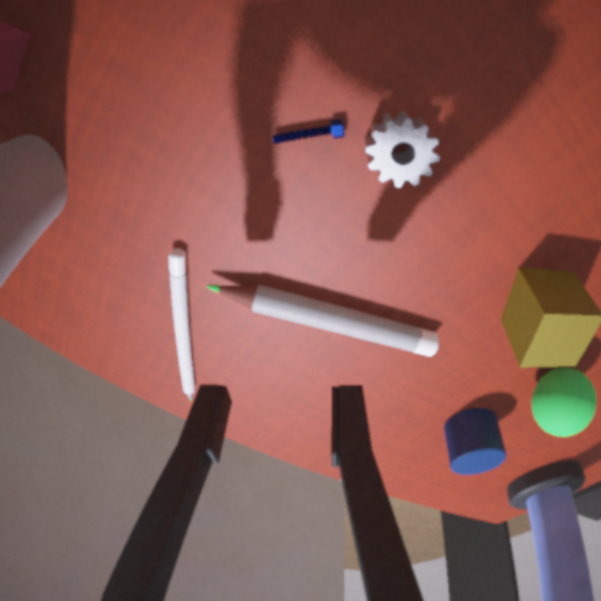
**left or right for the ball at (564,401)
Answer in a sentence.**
Relative to the gripper, the ball at (564,401) is on the right.

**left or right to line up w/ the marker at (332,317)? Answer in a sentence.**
To grasp the marker at (332,317), the jaws have to slide right.

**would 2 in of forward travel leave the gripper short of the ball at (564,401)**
No.

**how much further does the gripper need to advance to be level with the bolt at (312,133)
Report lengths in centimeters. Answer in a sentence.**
For the fingertips to be even with the bolt at (312,133), the arm must advance 4.9 cm.

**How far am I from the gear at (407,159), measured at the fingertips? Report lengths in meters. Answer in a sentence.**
From the fingertips, the distance to the gear at (407,159) comes to 0.094 m.

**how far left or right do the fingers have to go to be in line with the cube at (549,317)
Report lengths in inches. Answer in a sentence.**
The TCP must translate sideways to align with the cube at (549,317), by 4.2 in to the right.

